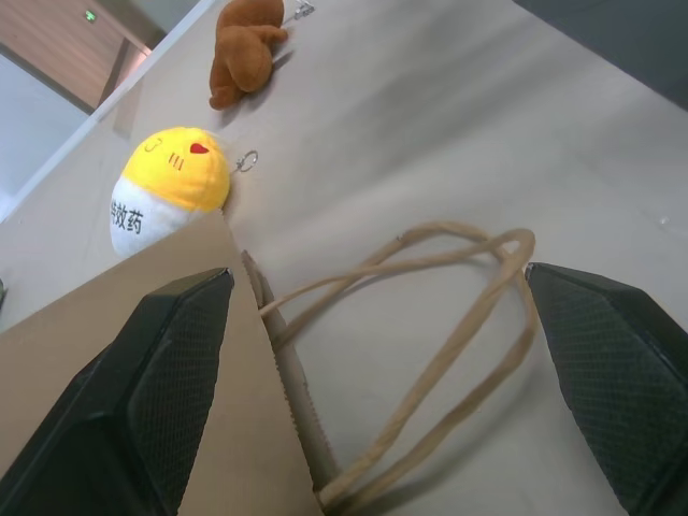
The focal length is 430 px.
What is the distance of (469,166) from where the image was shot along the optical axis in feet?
0.547

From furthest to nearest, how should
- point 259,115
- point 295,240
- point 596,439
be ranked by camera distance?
point 259,115 → point 295,240 → point 596,439

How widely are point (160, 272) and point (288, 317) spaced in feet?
0.193

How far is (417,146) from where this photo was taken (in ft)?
0.628

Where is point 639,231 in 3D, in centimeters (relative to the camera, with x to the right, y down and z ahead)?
(8.3, -0.7, 11.7)

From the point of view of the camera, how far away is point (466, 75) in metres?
0.196

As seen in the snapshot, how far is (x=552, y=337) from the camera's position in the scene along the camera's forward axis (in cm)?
9.3

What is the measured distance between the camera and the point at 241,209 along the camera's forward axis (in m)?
0.265

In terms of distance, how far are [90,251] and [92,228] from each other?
0.039m

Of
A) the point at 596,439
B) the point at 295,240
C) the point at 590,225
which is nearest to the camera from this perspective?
the point at 596,439

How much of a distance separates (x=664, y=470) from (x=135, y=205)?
0.262 meters

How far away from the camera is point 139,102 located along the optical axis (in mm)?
565

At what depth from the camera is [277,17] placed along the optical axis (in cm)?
35.0

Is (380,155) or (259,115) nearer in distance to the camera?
(380,155)

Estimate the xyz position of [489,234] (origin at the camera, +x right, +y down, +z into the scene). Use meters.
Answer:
(0.050, -0.008, 0.145)

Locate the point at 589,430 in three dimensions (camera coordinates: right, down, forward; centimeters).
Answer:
(4.6, 3.3, 7.9)

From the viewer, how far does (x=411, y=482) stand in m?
0.118

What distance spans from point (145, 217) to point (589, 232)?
9.00 inches

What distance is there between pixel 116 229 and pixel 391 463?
8.58 inches

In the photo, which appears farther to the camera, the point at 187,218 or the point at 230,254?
the point at 187,218

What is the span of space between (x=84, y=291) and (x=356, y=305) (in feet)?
0.430

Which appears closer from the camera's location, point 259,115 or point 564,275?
point 564,275

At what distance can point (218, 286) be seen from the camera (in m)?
0.094
